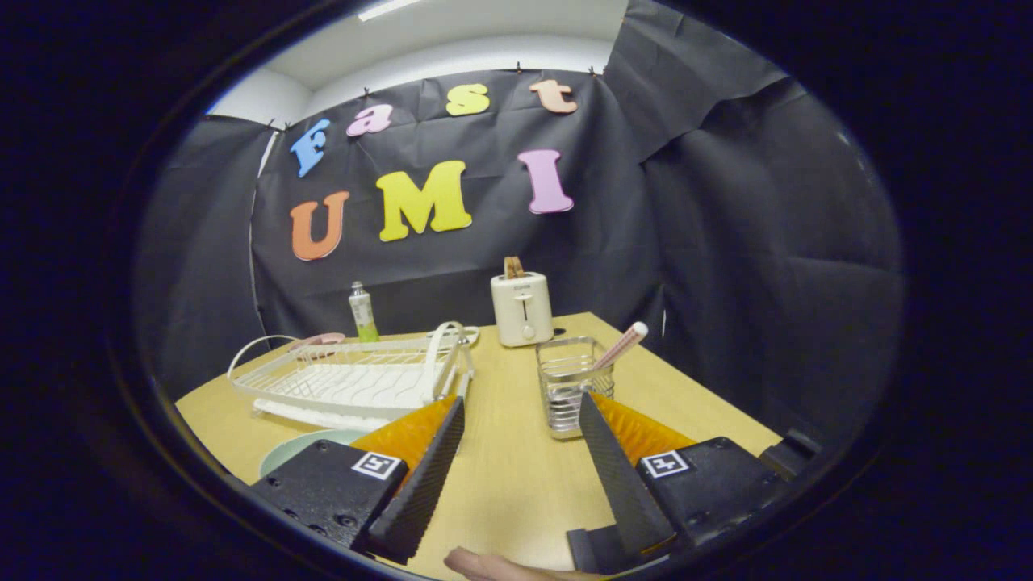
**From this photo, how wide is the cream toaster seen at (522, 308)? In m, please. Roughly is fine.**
0.12

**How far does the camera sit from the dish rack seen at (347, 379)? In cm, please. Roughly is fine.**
38

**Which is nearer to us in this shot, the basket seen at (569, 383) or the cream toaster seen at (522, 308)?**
basket

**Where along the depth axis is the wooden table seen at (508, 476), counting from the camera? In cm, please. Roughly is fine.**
18

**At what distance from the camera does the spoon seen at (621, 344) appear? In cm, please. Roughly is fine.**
19

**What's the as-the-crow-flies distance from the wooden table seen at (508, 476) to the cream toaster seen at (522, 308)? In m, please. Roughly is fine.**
0.40

